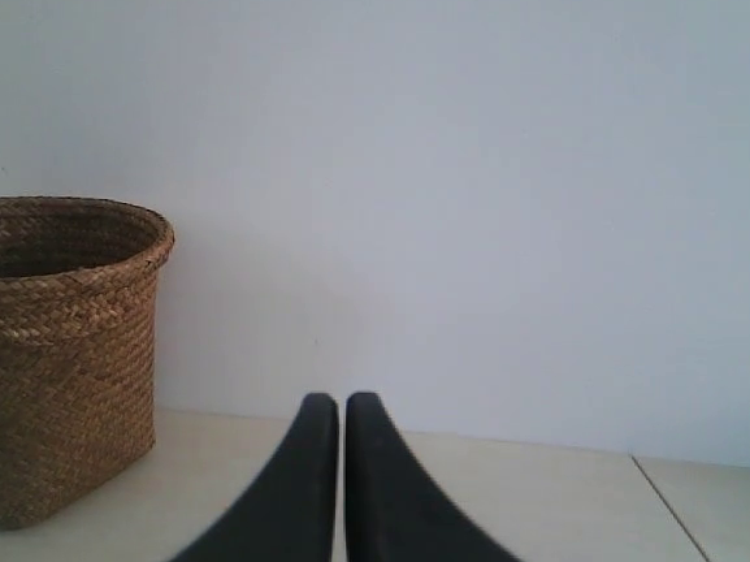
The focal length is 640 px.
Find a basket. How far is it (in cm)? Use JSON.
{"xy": [42, 351], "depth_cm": 49.1}
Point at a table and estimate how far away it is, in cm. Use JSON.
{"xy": [685, 528], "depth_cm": 63.8}
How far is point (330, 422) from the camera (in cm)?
10.2
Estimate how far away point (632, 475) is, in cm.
72.1
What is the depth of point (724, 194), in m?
0.64
